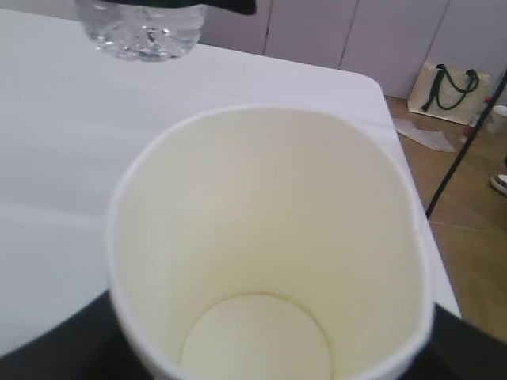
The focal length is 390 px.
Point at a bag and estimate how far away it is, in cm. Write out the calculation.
Location: (449, 94)
Edges: (442, 118), (454, 69)
Apparent size = sqrt((454 - 442)^2 + (118 - 69)^2) = 50 px
Physical size ≈ 25.4 cm
Distance from the camera = focal length * physical size / apparent size = 390 * 25.4 / 50 = 198.1 cm
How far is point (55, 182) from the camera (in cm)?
28.1
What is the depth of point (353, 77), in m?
0.496
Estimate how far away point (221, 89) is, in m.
0.427
